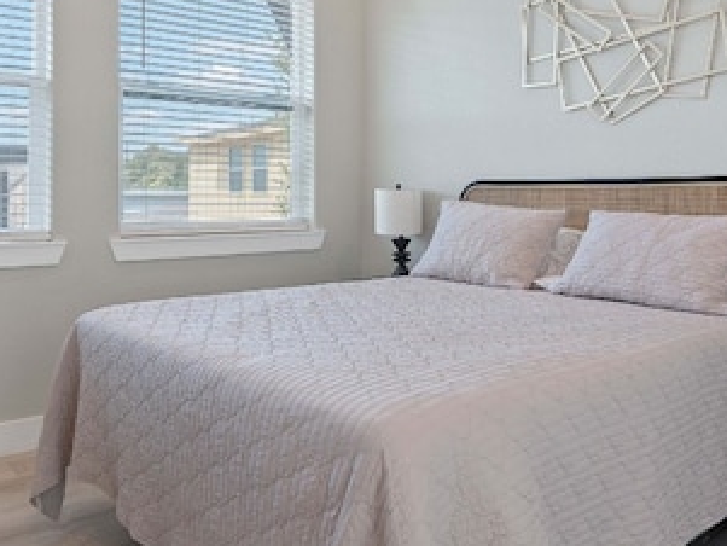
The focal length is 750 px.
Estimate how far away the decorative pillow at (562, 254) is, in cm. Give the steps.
Endpoints: (573, 227), (545, 290)
True size ≈ 28.2 cm
Apparent size = √((573 - 545)² + (290 - 227)²) = 69 px
Distance from the camera = focal length · true size / apparent size = 750 · 28.2 / 69 = 306.5 cm
